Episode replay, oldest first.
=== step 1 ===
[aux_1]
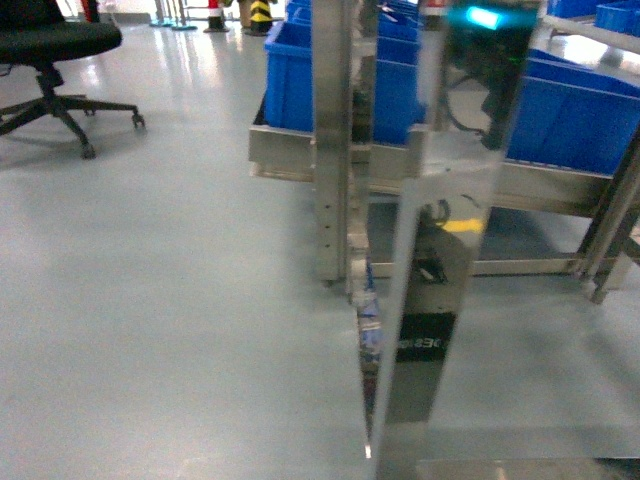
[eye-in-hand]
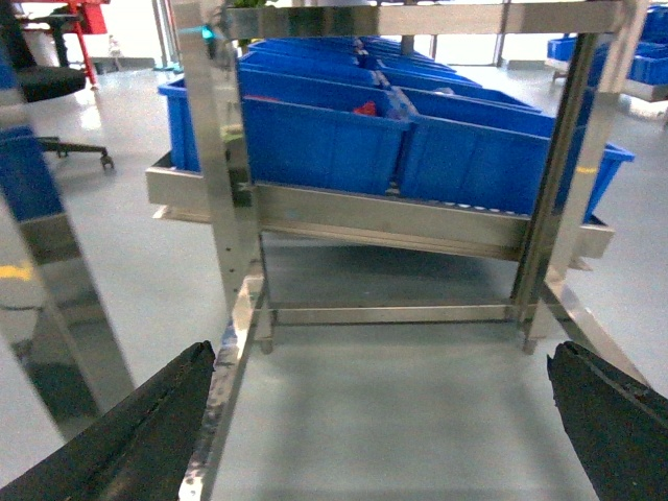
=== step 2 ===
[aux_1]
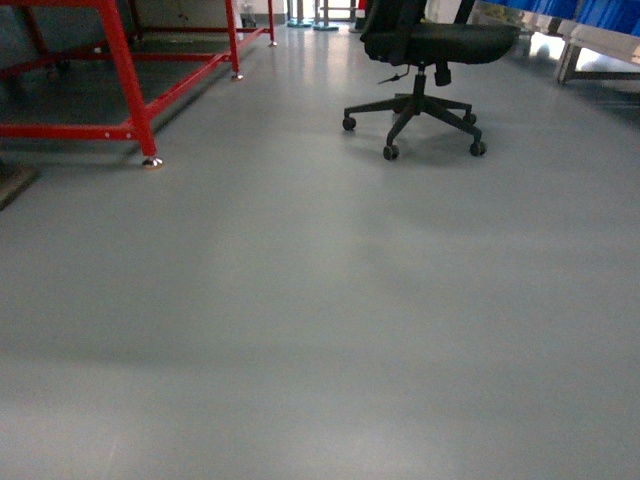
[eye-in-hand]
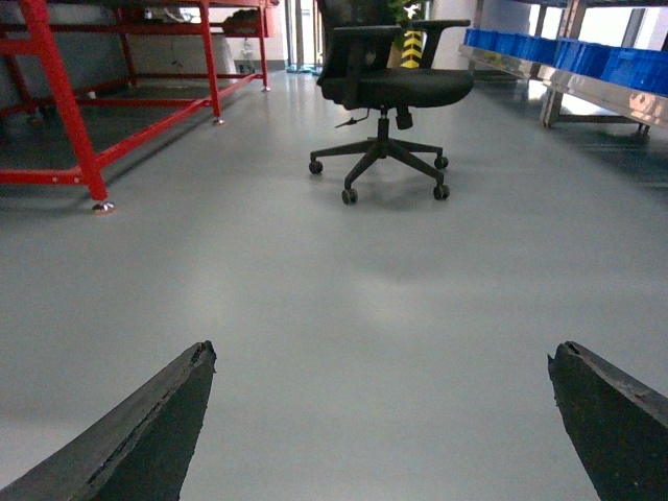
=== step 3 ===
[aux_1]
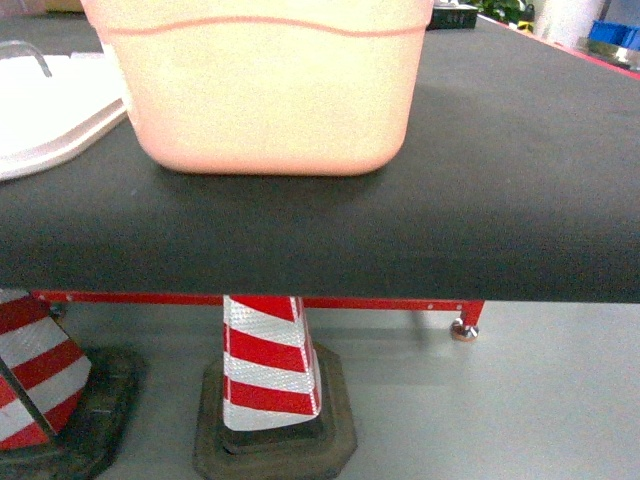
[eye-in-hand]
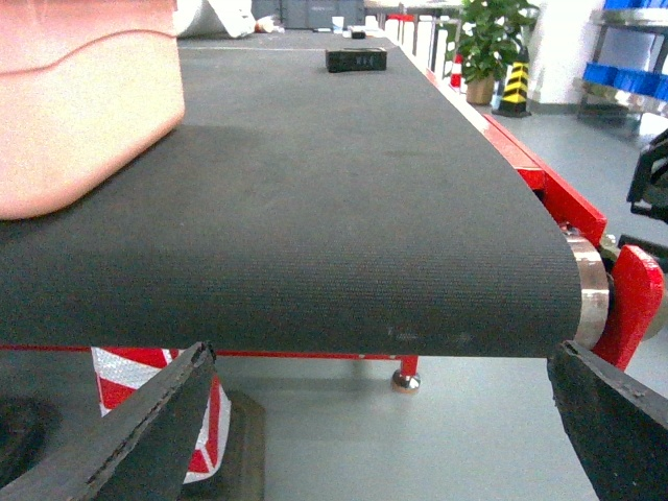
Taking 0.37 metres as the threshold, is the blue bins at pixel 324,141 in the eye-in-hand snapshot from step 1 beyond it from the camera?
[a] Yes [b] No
[a]

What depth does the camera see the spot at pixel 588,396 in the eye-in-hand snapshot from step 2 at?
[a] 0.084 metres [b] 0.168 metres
[a]

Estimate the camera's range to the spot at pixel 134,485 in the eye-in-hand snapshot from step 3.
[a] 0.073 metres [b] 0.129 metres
[a]

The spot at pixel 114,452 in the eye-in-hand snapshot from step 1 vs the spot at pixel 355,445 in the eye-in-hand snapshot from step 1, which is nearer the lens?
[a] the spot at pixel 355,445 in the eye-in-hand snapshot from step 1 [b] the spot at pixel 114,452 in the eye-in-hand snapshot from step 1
[b]

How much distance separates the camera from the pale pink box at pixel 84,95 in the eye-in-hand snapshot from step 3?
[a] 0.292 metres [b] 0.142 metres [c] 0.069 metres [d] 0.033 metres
[a]

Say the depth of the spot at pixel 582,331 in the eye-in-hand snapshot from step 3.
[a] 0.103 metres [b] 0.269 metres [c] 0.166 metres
[b]

